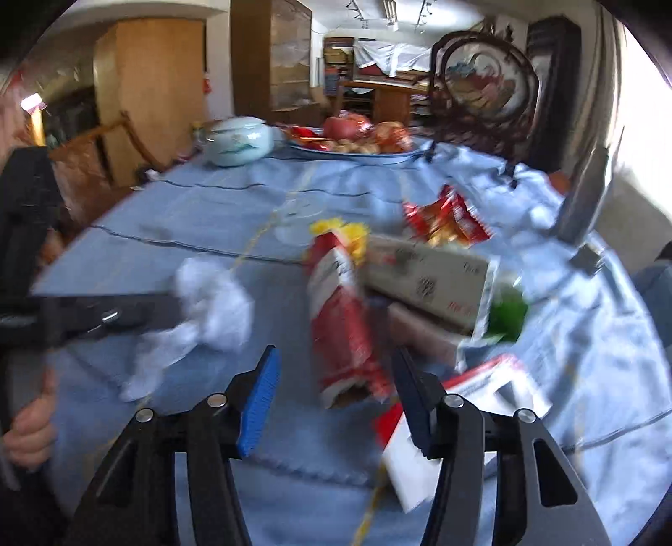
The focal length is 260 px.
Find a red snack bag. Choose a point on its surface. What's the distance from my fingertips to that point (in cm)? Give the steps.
Where the fingertips would meet: pixel (339, 358), depth ≈ 12.9 cm
Red snack bag: pixel (351, 372), depth ≈ 12.1 cm
Ahead = object depth - fingertip depth = 12.1 - 12.9 = -0.8 cm
Right of the fingertips ≈ 0.6 cm
Down from the fingertips ≈ 0.5 cm
Straight-line distance = √(ahead² + right² + down²) = √((-0.8)² + 0.6² + 0.5²) = 1.1 cm
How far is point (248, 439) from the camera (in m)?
0.066
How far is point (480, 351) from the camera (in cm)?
16.5
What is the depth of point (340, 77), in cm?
373.5
